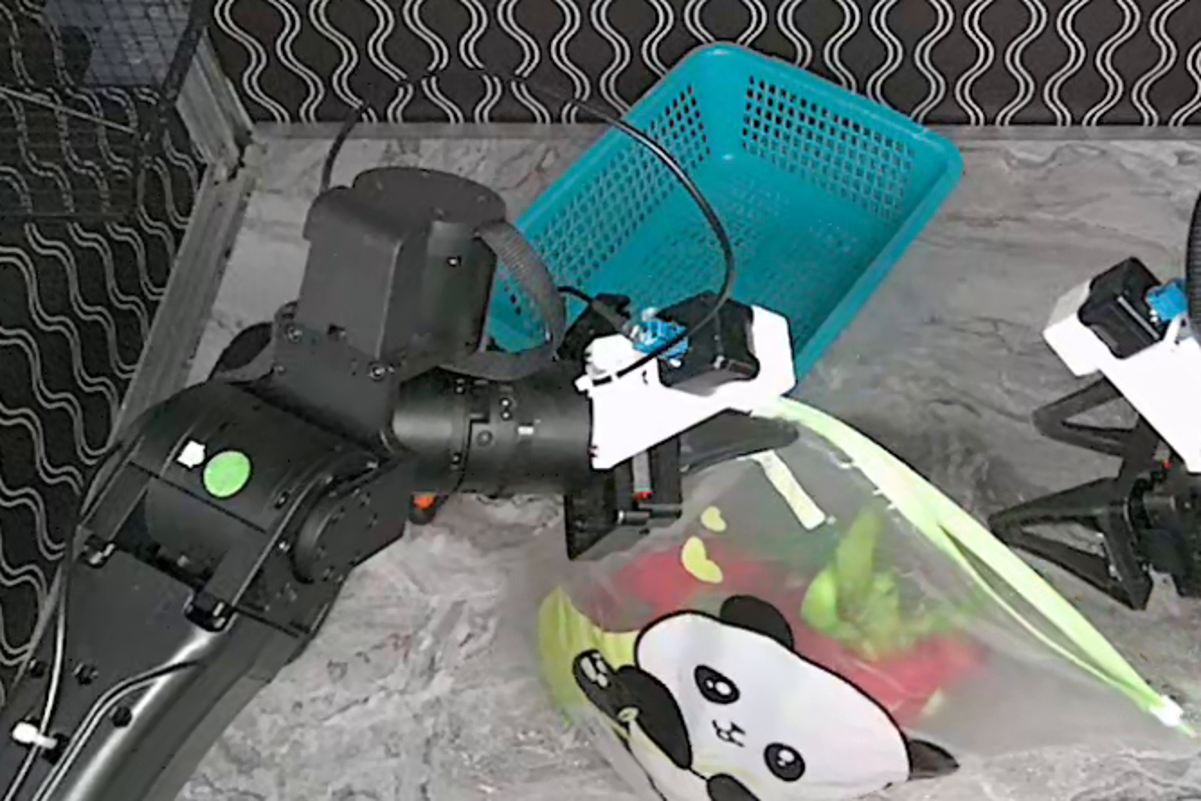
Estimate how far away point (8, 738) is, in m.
0.412
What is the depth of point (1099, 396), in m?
0.669
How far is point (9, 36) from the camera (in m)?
0.957
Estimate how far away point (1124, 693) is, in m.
0.662
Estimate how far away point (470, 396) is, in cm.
53.6
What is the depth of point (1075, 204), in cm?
117.9
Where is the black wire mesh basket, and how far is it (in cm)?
(17, 44), 95.5 cm
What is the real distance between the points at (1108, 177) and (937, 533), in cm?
65.8
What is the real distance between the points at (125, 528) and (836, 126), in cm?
76.3
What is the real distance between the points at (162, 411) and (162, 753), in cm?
11.1
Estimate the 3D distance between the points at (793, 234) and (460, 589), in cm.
40.5
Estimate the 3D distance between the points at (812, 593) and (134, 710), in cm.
32.5
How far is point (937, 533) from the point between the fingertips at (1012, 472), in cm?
7.1
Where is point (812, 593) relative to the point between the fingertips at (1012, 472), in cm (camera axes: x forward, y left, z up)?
-1.6, 10.1, -5.7
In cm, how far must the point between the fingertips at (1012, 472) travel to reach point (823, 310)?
34.2
